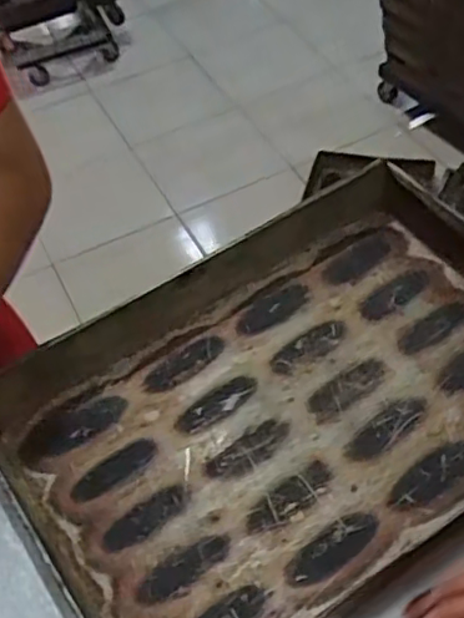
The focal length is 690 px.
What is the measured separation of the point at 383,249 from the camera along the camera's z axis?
30.62 inches

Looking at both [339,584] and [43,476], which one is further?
[43,476]

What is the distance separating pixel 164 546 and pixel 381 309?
12.95 inches

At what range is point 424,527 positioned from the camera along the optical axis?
549 millimetres

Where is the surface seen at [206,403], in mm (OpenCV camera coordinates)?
(-24, 93, 668)

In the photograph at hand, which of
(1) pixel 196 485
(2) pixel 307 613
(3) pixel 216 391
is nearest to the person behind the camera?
(2) pixel 307 613

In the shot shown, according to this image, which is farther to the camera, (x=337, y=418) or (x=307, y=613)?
(x=337, y=418)

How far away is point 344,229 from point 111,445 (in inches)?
13.82

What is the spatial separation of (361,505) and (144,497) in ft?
0.64

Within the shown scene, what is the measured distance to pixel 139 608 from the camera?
0.54 meters

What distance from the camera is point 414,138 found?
2363 mm

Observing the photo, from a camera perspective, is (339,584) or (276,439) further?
(276,439)

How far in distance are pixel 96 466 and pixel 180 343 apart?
156 millimetres

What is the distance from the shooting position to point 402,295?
72.8 centimetres

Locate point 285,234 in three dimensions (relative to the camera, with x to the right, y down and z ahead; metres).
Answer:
(0.057, -0.074, 0.753)

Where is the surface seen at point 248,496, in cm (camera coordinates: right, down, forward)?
(1.5, 16.6, 59.3)

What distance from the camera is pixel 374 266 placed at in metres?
0.76

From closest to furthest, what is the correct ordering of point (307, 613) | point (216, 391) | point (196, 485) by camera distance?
point (307, 613), point (196, 485), point (216, 391)

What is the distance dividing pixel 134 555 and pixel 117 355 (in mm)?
213

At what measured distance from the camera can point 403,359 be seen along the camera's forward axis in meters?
0.67

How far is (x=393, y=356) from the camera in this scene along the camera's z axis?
0.68 meters

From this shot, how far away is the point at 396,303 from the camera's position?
72.3 centimetres

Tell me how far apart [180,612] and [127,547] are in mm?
75
